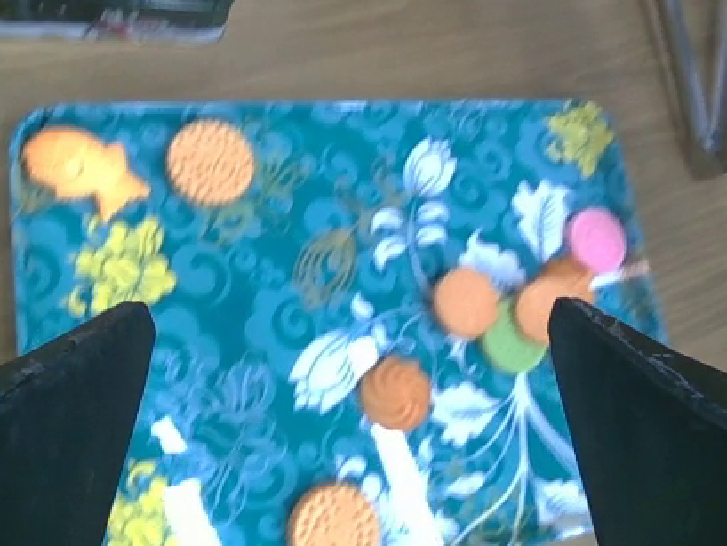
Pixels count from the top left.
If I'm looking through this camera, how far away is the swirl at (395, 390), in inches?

15.1 inches

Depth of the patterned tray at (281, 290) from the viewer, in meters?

0.388 meters

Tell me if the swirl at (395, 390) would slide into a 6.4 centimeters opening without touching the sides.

Yes

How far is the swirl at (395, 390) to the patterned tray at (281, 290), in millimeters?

84 millimeters

